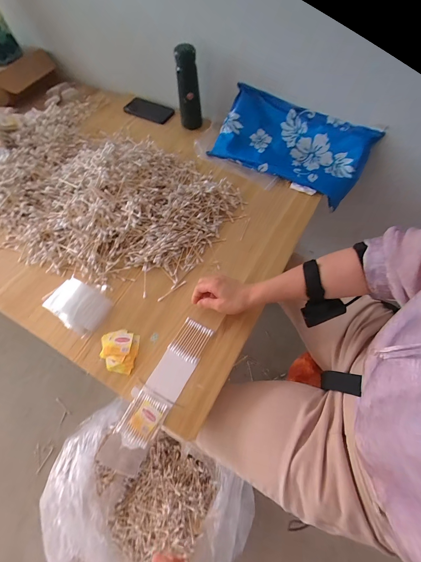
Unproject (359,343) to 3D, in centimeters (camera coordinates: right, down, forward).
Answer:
(26.5, 11.2, 47.9)

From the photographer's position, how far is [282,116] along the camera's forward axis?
520mm

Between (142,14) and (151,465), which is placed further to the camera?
(151,465)

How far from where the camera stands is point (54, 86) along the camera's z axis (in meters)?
0.804

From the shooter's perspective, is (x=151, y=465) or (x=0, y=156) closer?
(x=0, y=156)

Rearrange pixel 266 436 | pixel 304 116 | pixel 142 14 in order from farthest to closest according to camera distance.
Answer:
1. pixel 142 14
2. pixel 304 116
3. pixel 266 436

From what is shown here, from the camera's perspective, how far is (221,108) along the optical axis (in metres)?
0.657

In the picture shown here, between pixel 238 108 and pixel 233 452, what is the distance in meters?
0.644

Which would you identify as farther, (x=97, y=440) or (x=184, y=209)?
(x=97, y=440)

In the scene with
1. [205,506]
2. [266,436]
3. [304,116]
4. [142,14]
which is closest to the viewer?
[266,436]

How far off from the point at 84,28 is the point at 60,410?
3.617 ft

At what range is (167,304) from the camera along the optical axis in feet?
1.728

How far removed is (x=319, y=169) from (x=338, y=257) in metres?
0.259

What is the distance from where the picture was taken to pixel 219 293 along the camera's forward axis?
1.470ft

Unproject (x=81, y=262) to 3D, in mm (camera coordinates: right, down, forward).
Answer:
(-264, -37, 552)

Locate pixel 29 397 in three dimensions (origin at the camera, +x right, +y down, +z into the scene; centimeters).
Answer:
(-57.4, 37.0, 85.2)

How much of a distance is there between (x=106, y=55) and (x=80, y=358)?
32.41 inches

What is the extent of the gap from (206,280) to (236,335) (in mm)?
109

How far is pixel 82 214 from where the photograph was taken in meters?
0.563

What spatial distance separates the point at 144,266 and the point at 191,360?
0.207 metres

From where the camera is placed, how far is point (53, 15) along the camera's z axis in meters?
0.741

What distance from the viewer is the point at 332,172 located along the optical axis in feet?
1.821

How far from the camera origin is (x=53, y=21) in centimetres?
75.3
